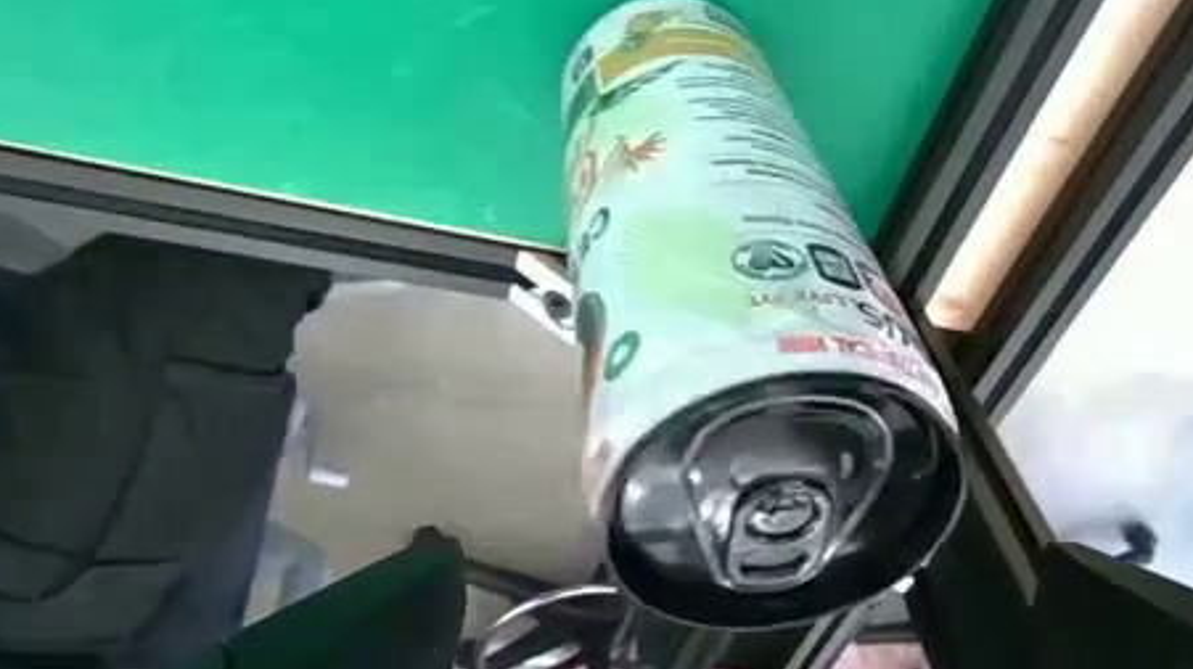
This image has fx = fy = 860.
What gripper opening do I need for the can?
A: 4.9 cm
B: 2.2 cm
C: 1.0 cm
A
